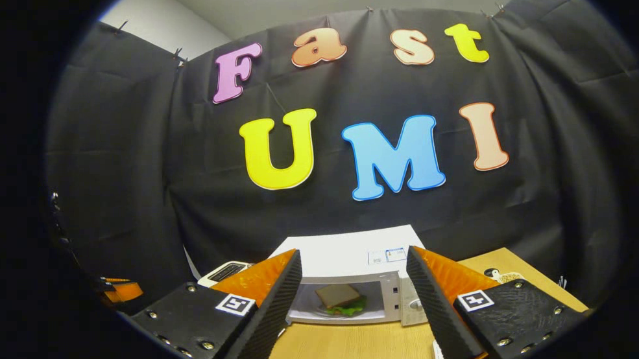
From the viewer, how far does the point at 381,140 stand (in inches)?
27.42

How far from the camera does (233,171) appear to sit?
78.5 centimetres

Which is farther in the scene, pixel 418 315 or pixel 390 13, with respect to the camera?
pixel 390 13

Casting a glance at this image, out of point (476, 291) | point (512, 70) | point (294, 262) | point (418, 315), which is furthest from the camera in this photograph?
point (512, 70)

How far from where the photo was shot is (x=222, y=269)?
2.000 ft

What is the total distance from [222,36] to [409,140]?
2352mm

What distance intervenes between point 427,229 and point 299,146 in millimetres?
581

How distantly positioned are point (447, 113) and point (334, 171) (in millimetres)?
501

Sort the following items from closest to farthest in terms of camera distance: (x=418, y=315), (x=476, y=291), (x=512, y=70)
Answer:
(x=476, y=291), (x=418, y=315), (x=512, y=70)

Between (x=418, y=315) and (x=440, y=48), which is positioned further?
(x=440, y=48)

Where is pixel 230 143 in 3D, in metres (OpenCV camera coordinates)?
(-0.367, -0.157, 0.780)

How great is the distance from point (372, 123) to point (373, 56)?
1.078ft

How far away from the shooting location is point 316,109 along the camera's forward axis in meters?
0.72

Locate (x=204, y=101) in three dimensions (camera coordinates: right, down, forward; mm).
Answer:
(-551, -389, 793)

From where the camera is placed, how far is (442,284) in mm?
84

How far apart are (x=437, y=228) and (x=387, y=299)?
0.41 m

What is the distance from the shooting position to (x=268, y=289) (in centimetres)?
9.9

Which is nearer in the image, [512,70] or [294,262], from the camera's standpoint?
[294,262]

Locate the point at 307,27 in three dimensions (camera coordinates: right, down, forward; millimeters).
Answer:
(-91, -774, 701)

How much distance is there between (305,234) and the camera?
76.9 centimetres

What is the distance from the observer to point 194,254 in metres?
0.83

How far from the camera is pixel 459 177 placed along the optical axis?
2.096 feet

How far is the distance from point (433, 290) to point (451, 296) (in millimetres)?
13
